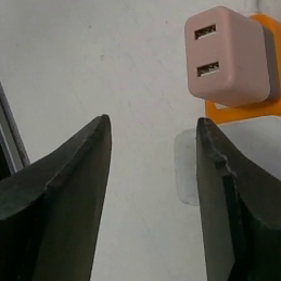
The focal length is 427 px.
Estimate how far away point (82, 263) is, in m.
0.10
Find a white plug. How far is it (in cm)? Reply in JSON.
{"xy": [268, 151], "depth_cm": 15.6}
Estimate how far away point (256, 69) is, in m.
0.20
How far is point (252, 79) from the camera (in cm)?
19.3
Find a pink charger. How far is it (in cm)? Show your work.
Position in the image: (222, 53)
Endpoints: (224, 7), (234, 105)
Span in pixels = sqrt((234 - 224)**2 + (105 - 7)**2) = 99 px
True span ~ 4.6 cm
Distance from the camera = focal length * true span / span in pixels = 427 * 4.6 / 99 = 19.8 cm
